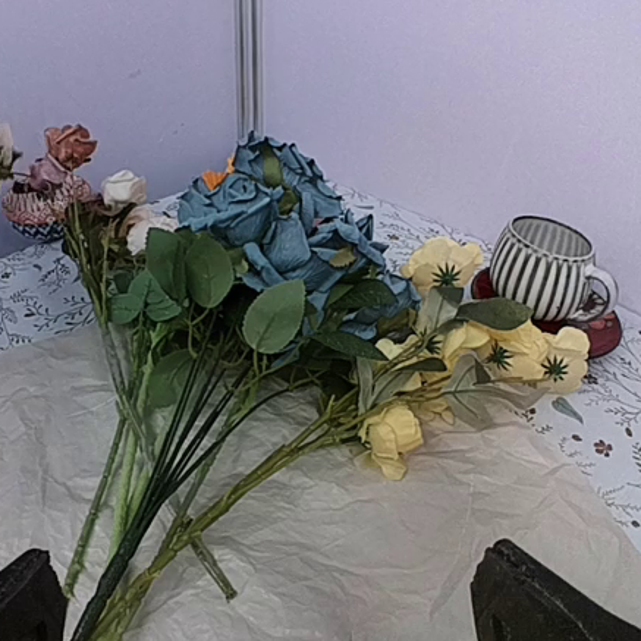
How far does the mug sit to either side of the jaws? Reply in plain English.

Taken left-right from the claw, the mug is located 24.0cm to the right.

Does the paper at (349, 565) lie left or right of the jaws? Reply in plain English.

For alignment with the paper, the direction of travel is right.

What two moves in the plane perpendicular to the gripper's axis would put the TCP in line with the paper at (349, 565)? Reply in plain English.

The in-plane displacement from the gripper axis to the paper at (349, 565) amounts to 4.7cm to the right and 13.7cm down.

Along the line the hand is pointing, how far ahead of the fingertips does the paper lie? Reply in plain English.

Ignoring sideways offset, the paper is ahead of the fingertips along the gripper's pointing direction by 10.8cm.

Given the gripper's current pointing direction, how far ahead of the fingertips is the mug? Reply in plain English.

Moving straight along its axis, the tool tip reaches the level of the mug after 29.8cm.

